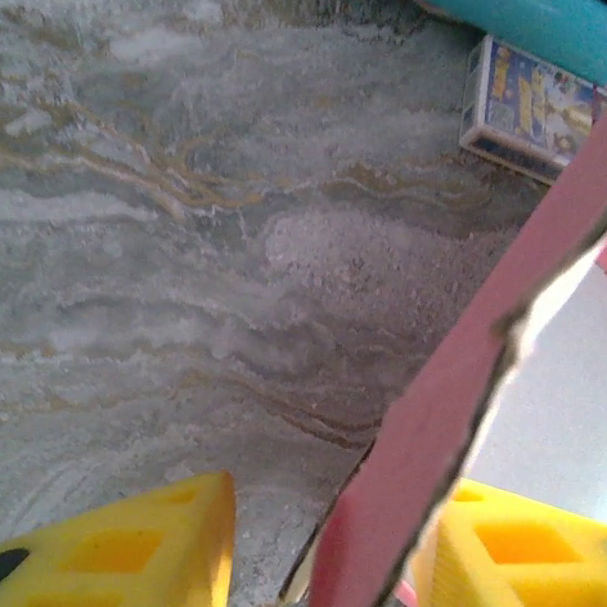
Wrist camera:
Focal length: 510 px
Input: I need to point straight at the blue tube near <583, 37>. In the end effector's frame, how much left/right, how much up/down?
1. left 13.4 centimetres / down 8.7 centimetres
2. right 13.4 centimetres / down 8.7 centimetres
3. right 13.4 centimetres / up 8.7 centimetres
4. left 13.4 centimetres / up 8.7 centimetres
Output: 3
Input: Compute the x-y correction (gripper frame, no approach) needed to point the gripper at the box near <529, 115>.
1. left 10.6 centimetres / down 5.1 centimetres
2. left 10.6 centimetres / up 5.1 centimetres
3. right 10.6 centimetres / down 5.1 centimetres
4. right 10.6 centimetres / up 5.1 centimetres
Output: 4
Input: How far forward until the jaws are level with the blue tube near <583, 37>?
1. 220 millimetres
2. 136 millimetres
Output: 1
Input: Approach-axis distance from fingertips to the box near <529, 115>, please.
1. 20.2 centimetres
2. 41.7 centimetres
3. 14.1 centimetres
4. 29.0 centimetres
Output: 1
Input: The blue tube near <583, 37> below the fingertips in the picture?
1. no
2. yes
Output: 1
